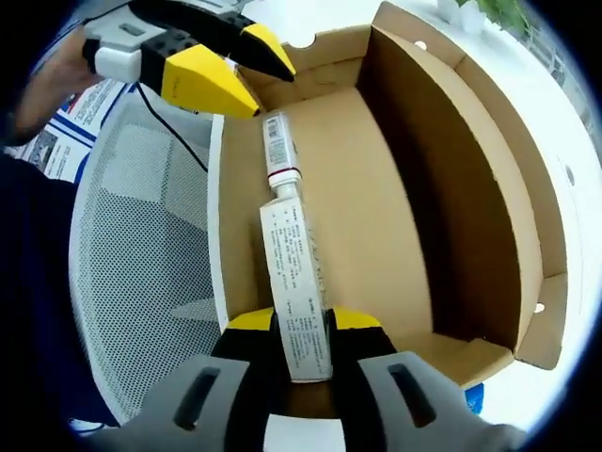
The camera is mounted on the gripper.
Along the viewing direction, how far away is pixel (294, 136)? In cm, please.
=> roughly 20.8 cm
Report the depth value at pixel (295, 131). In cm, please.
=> roughly 20.9 cm
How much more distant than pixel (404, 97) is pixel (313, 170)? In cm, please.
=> roughly 5.8 cm
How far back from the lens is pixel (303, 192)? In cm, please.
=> roughly 18.7 cm
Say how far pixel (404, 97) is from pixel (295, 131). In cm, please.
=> roughly 12.5 cm
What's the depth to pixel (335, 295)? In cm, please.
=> roughly 15.9 cm
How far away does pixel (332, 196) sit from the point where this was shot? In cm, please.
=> roughly 17.9 cm
